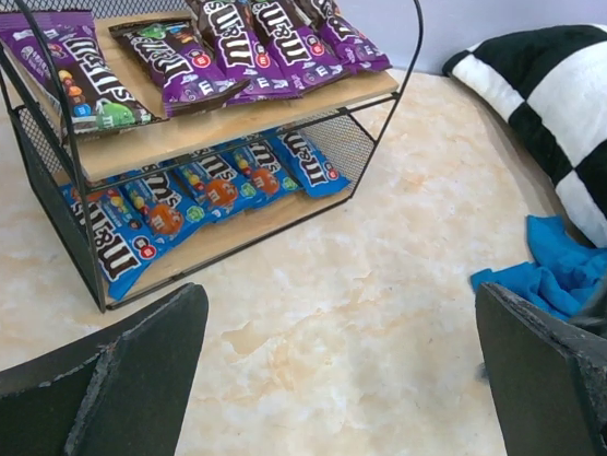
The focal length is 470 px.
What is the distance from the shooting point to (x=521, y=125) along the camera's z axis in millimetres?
687

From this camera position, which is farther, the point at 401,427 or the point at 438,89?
the point at 438,89

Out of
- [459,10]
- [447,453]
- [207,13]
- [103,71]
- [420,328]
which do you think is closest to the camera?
[103,71]

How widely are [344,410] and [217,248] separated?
19.1 cm

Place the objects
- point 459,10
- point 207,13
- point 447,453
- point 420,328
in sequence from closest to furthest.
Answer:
point 207,13 → point 447,453 → point 420,328 → point 459,10

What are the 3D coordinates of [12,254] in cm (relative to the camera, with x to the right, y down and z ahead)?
(-25.2, 2.3, 42.8)

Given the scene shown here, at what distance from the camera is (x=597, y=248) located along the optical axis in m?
0.575

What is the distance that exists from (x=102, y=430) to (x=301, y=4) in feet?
1.373

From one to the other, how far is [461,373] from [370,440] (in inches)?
4.84

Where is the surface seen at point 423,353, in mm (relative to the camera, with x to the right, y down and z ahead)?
(121, 127, 466)

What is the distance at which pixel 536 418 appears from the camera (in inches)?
3.91

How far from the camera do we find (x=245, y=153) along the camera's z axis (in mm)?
514

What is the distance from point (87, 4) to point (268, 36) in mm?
133

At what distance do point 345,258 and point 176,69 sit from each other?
26.9 centimetres

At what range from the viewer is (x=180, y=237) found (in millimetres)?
444

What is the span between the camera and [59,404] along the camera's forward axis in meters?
0.074

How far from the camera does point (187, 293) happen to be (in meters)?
0.135

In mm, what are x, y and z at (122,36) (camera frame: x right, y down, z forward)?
(-135, -143, 365)

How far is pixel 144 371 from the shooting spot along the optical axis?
10.5cm

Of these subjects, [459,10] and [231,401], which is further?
[459,10]

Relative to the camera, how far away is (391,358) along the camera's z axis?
1.491ft

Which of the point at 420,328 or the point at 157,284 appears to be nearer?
the point at 157,284

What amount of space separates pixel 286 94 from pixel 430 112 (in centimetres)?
42.6
